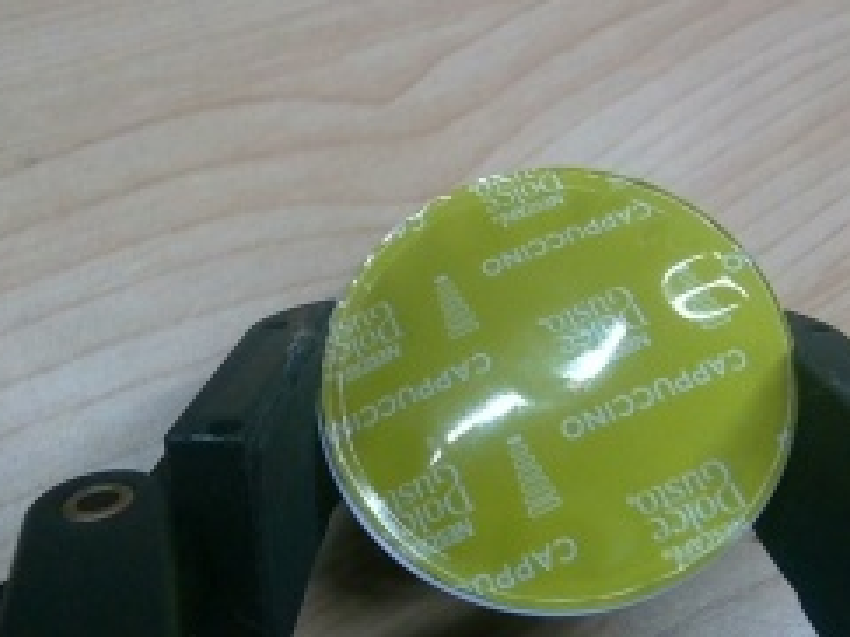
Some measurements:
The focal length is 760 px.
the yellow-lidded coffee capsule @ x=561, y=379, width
around 1.9 in
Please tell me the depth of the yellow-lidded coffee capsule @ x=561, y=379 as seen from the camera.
around 3.0 in
